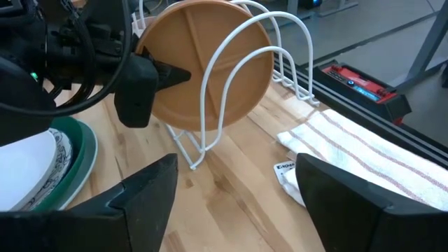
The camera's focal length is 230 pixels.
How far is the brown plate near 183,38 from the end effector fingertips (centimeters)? 21.6 cm
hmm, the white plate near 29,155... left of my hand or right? Left
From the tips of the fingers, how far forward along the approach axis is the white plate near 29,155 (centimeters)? 22.3 cm
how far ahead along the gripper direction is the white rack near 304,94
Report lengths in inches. 12.8 in
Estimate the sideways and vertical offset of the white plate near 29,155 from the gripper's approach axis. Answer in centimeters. 32.0 cm left / 11.6 cm down
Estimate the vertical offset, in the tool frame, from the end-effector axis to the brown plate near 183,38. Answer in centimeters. 5.6 cm up
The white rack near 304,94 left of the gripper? Nope
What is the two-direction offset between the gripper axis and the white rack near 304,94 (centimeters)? 14.1 cm right / 4.3 cm down
